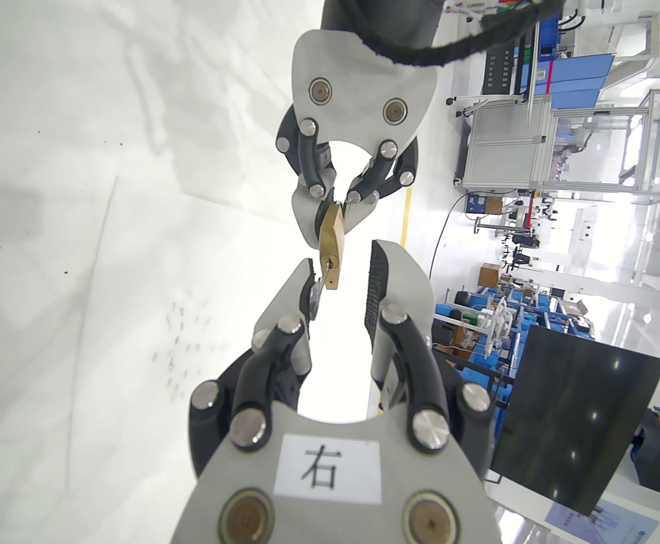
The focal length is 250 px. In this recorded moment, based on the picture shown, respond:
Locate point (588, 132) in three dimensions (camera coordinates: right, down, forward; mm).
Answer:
(2507, -1262, 2260)

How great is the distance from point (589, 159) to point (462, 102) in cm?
140.8

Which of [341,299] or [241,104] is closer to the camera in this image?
[241,104]

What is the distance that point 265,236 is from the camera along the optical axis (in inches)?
11.99

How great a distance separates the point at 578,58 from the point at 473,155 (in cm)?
440.4

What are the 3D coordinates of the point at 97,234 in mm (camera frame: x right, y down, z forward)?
(-197, -21, 186)

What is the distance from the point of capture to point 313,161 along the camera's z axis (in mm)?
153

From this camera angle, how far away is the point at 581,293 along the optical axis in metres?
4.97

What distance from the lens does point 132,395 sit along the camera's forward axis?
8.74 inches

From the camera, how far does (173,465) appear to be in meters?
0.26

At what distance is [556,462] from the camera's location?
176.3cm

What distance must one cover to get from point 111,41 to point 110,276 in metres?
0.19

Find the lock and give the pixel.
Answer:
(331, 234)

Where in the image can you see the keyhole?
(328, 264)

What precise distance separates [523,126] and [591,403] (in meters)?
2.63

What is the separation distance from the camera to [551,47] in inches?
77.11

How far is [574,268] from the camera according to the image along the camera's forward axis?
513.5 centimetres

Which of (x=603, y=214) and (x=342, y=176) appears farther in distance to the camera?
(x=603, y=214)

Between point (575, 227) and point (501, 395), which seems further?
point (575, 227)
